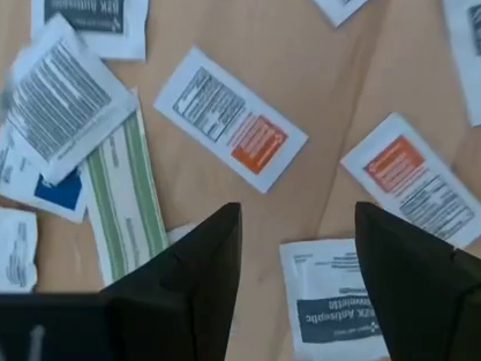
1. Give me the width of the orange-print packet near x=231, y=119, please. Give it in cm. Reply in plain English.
The real-world width of the orange-print packet near x=231, y=119 is close to 3.1 centimetres.
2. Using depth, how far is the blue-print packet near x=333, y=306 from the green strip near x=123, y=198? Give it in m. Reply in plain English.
The blue-print packet near x=333, y=306 and the green strip near x=123, y=198 sit about 0.104 metres from each other.
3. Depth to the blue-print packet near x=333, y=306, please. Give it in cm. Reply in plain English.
The camera sees the blue-print packet near x=333, y=306 at a depth of 16.3 centimetres.
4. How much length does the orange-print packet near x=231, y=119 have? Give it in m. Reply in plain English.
The longest visible dimension of the orange-print packet near x=231, y=119 is 0.063 metres.
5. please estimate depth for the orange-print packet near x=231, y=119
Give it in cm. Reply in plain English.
Along the camera's viewing axis, the orange-print packet near x=231, y=119 is 16.1 centimetres out.
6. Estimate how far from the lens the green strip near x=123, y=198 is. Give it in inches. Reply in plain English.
In camera coordinates, the green strip near x=123, y=198 has a depth of 6.5 inches.
